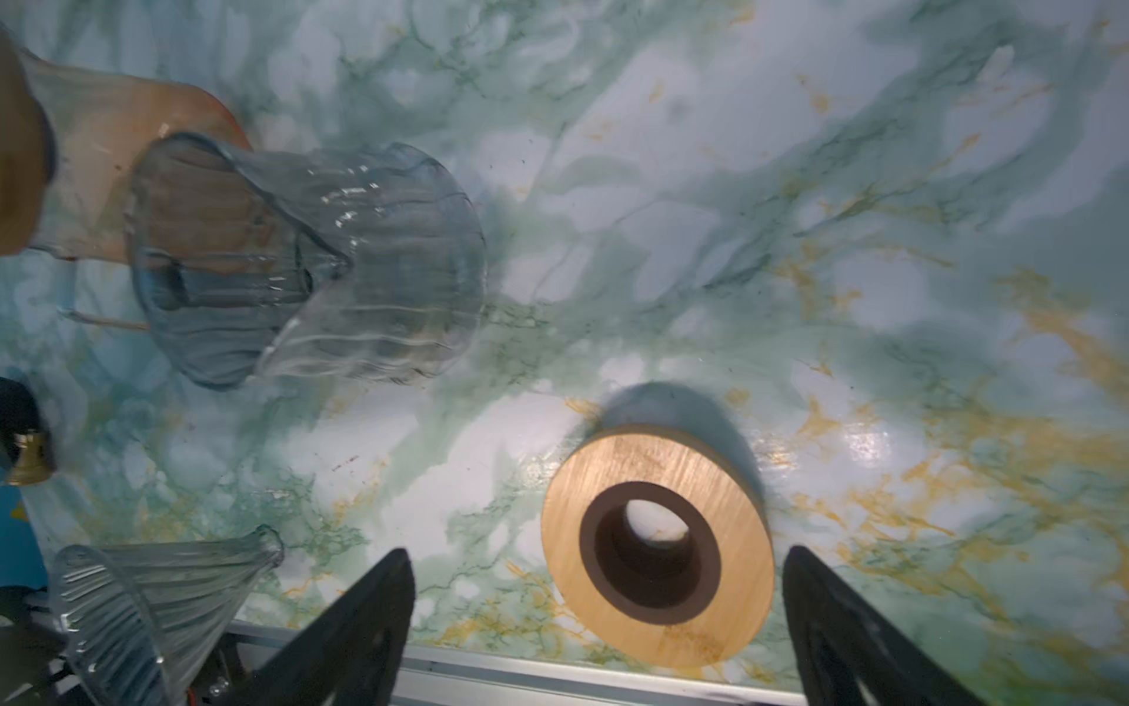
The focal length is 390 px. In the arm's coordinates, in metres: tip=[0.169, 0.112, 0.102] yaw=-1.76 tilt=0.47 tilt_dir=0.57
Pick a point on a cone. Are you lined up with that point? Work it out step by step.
Cone: pixel (147, 604)
Where the gripper would land: (647, 455)
Error right in the image ≈ -0.254 m
Error up in the image ≈ -0.090 m
Image right, in the arm's axes = (cos(yaw), sin(yaw)) = (cos(-1.76), sin(-1.76)) = (-0.188, -0.982)
Image up, in the arm's axes = (-sin(yaw), cos(yaw)) = (0.982, -0.188)
Move = error right × image right + error up × image up = -0.254 × (-0.188, -0.982) + (-0.090) × (0.982, -0.188) = (-0.041, 0.266) m
Goal = tip + move = (0.169, 0.112) + (-0.041, 0.266) = (0.128, 0.378) m
Length of the move = √((-0.041)² + 0.266²) = 0.269 m
Lined up (within 0.02 m)? 0.269 ≥ 0.02, so no
